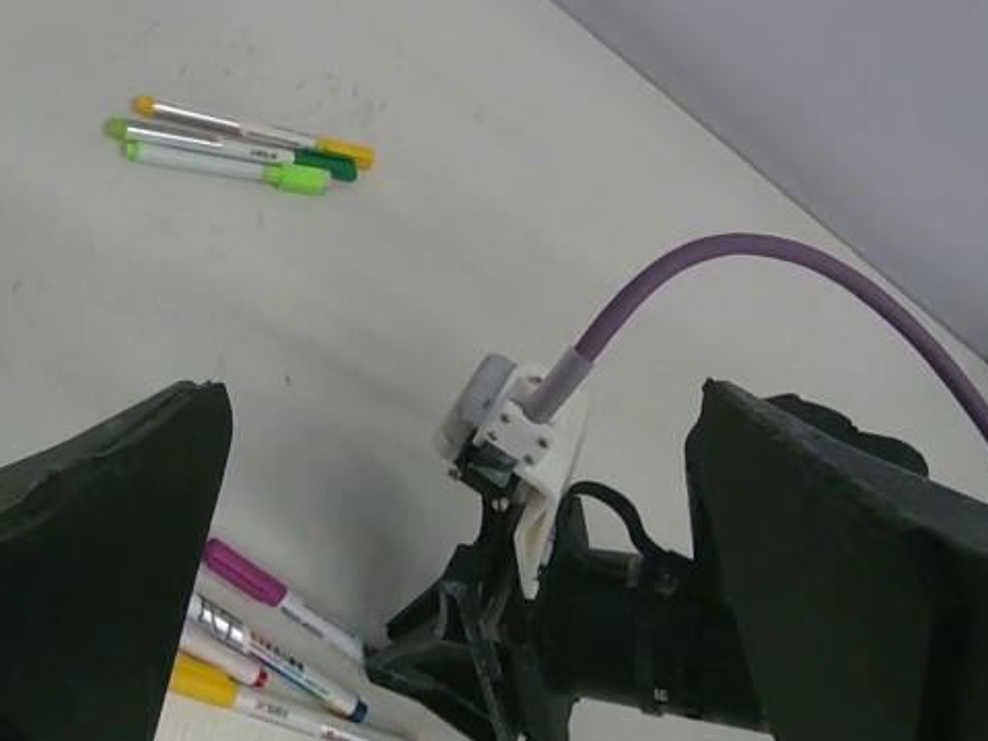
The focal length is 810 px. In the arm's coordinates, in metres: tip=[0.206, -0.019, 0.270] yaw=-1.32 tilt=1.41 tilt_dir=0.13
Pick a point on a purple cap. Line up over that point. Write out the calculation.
Purple cap: pixel (221, 560)
Where the gripper would land: (102, 579)
Error right in the picture ~ 0.045 m
Error up in the picture ~ 0.012 m
Picture right, in the arm's axes = (cos(yaw), sin(yaw)) = (cos(-1.32), sin(-1.32)) = (0.248, -0.969)
Picture up, in the arm's axes = (-sin(yaw), cos(yaw)) = (0.969, 0.248)
Move = error right * picture right + error up * picture up = 0.045 * (0.248, -0.969) + 0.012 * (0.969, 0.248) = (0.023, -0.041) m
Target = tip + move = (0.206, -0.019) + (0.023, -0.041) = (0.229, -0.060) m
Distance to move = sqrt(0.023**2 + (-0.041)**2) = 0.047 m
Lined up to begin with (within 0.02 m)? 0.047 >= 0.02, so no
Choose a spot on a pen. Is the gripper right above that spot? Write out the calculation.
Pen: pixel (194, 680)
Where the gripper would land: (102, 579)
Error right in the picture ~ 0.041 m
Error up in the picture ~ -0.036 m
Picture right, in the arm's axes = (cos(yaw), sin(yaw)) = (cos(-1.32), sin(-1.32)) = (0.248, -0.969)
Picture up, in the arm's axes = (-sin(yaw), cos(yaw)) = (0.969, 0.248)
Move = error right * picture right + error up * picture up = 0.041 * (0.248, -0.969) + (-0.036) * (0.969, 0.248) = (-0.025, -0.049) m
Target = tip + move = (0.206, -0.019) + (-0.025, -0.049) = (0.181, -0.068) m
Distance to move = sqrt((-0.025)**2 + (-0.049)**2) = 0.055 m
Lined up (within 0.02 m)? 0.055 >= 0.02, so no
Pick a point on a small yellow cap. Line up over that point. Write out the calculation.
Small yellow cap: pixel (359, 151)
Where the gripper would land: (102, 579)
Error right in the picture ~ 0.091 m
Error up in the picture ~ 0.255 m
Picture right, in the arm's axes = (cos(yaw), sin(yaw)) = (cos(-1.32), sin(-1.32)) = (0.248, -0.969)
Picture up, in the arm's axes = (-sin(yaw), cos(yaw)) = (0.969, 0.248)
Move = error right * picture right + error up * picture up = 0.091 * (0.248, -0.969) + 0.255 * (0.969, 0.248) = (0.270, -0.025) m
Target = tip + move = (0.206, -0.019) + (0.270, -0.025) = (0.476, -0.044) m
Distance to move = sqrt(0.270**2 + (-0.025)**2) = 0.271 m
Lined up to begin with (within 0.02 m)? 0.271 >= 0.02, so no
